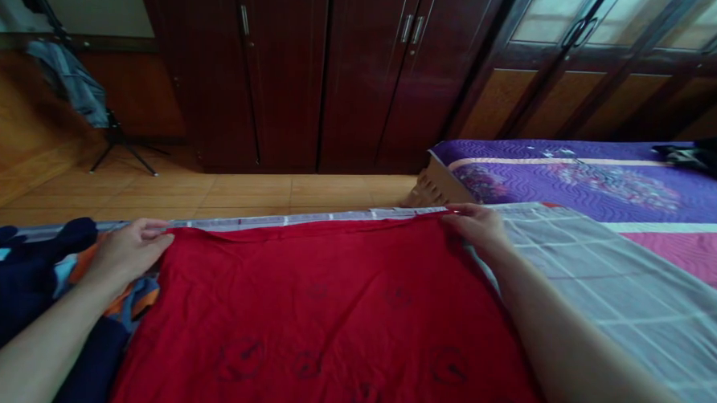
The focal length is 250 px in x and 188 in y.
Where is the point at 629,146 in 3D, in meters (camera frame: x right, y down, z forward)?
(1.202, -0.342, 1.268)

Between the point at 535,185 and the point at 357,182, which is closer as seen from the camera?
the point at 535,185

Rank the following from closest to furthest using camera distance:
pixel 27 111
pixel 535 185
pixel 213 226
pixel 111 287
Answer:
pixel 111 287 → pixel 213 226 → pixel 535 185 → pixel 27 111

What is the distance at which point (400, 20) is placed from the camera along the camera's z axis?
37.09 inches

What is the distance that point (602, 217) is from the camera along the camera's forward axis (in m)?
0.848

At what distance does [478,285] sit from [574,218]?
0.294 meters

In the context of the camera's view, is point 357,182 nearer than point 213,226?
No

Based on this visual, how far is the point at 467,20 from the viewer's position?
0.993 meters

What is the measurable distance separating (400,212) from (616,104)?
1785 millimetres

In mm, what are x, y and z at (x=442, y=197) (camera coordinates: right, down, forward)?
(347, -34, 1140)

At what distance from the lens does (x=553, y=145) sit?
118.8cm

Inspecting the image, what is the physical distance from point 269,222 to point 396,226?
19.7cm

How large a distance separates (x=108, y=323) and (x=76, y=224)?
0.217 meters

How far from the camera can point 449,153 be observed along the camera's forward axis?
3.604 feet

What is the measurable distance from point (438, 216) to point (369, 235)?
0.408ft

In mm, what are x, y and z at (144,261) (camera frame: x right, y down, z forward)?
(-235, 88, 263)

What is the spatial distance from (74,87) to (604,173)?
2300 millimetres

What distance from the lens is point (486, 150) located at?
110.5 centimetres

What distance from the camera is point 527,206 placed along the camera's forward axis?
0.519 meters

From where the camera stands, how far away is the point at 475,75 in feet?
4.046

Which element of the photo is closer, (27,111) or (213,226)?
(213,226)

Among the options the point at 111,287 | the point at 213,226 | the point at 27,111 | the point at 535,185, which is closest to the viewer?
the point at 111,287

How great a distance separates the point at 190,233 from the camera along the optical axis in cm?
33.6
